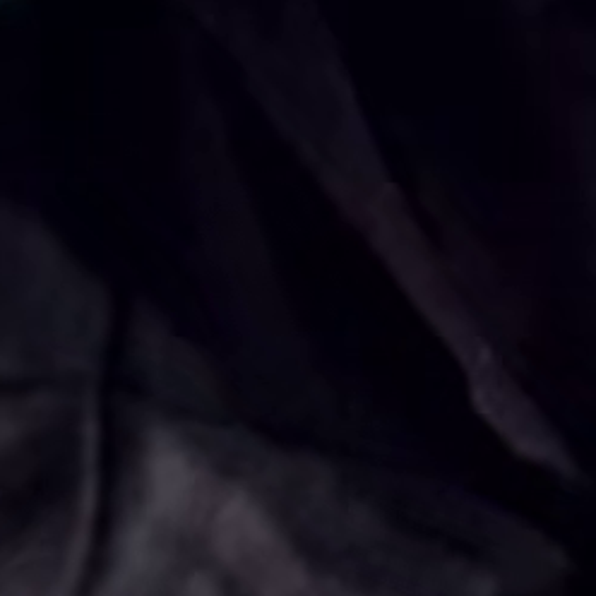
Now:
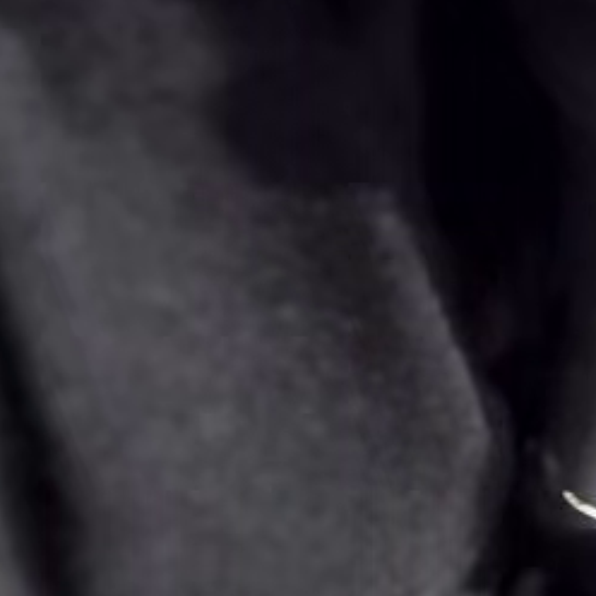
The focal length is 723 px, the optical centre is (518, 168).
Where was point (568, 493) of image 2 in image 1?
on the gripper
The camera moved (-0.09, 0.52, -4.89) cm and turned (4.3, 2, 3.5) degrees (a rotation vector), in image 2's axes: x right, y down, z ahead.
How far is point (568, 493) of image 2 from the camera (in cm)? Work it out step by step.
Same point in image 1: it moves with the camera, so can't triangulate
Estimated depth ~ 8.8 cm
